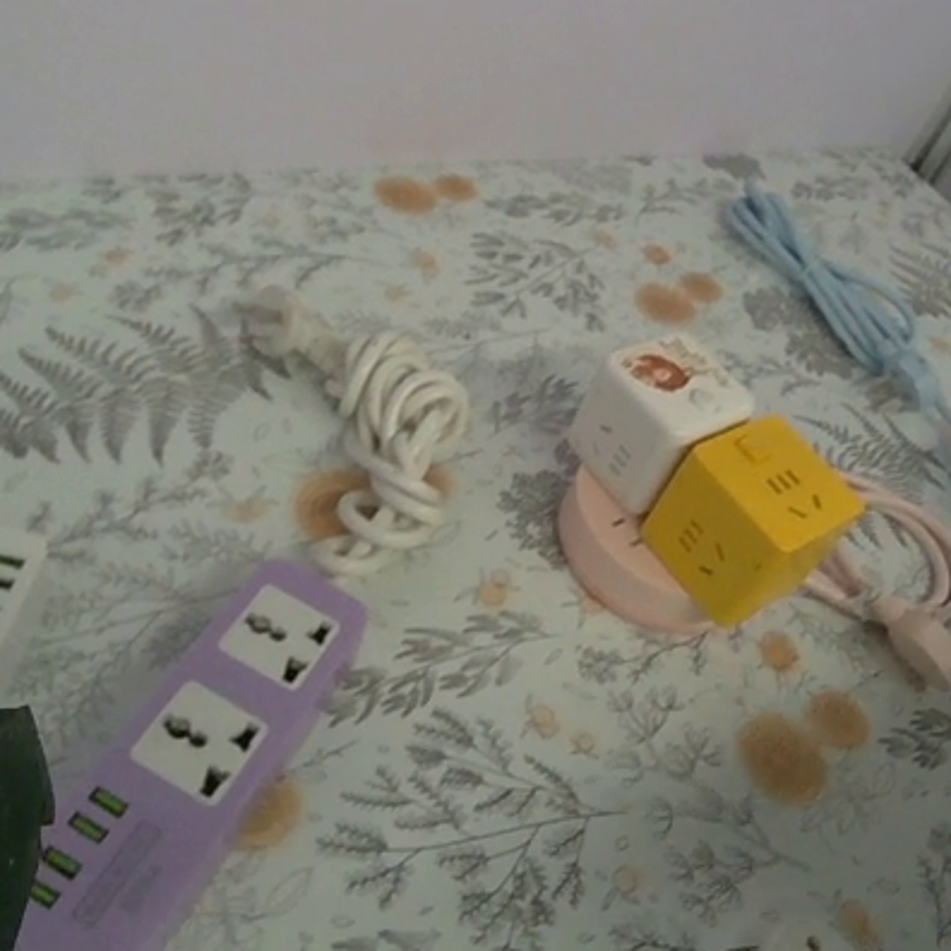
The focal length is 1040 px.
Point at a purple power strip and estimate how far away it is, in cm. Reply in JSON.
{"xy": [135, 844], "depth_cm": 31.9}
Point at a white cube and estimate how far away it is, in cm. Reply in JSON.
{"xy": [666, 399], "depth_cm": 45.4}
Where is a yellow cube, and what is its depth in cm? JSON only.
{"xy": [757, 507], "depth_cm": 41.9}
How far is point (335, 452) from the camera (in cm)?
49.7
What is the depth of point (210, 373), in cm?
51.2
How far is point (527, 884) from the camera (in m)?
0.375
